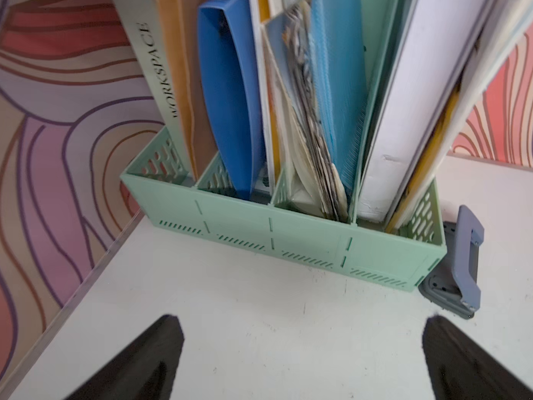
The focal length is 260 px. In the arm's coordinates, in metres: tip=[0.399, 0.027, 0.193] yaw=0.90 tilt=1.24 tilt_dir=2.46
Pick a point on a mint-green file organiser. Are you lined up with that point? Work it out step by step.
Mint-green file organiser: at (282, 230)
Spot straight below the gripper: (291, 399)
Error right in the image ≈ -0.013 m
Error up in the image ≈ 0.120 m
Image right, in the arm's axes = (cos(yaw), sin(yaw)) = (cos(0.90), sin(0.90)) = (0.622, 0.783)
Image up, in the arm's axes = (-sin(yaw), cos(yaw)) = (-0.783, 0.622)
Move = error right * image right + error up * image up = -0.013 * (0.622, 0.783) + 0.120 * (-0.783, 0.622) = (-0.102, 0.064) m
New position = tip + move = (0.399, 0.027) + (-0.102, 0.064) = (0.297, 0.091) m
Length of the move = sqrt((-0.102)^2 + 0.064^2) = 0.120 m
Lined up (within 0.02 m)? 0.120 >= 0.02, so no
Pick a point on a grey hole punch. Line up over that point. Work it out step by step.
Grey hole punch: at (465, 262)
Spot straight below the gripper: (291, 399)
Error right in the image ≈ 0.176 m
Error up in the image ≈ 0.100 m
Image right, in the arm's axes = (cos(yaw), sin(yaw)) = (cos(0.90), sin(0.90)) = (0.622, 0.783)
Image up, in the arm's axes = (-sin(yaw), cos(yaw)) = (-0.783, 0.622)
Move = error right * image right + error up * image up = 0.176 * (0.622, 0.783) + 0.100 * (-0.783, 0.622) = (0.031, 0.200) m
New position = tip + move = (0.399, 0.027) + (0.031, 0.200) = (0.430, 0.227) m
Length of the move = sqrt(0.031^2 + 0.200^2) = 0.202 m
Lined up before the move (within 0.02 m)? 0.202 >= 0.02, so no
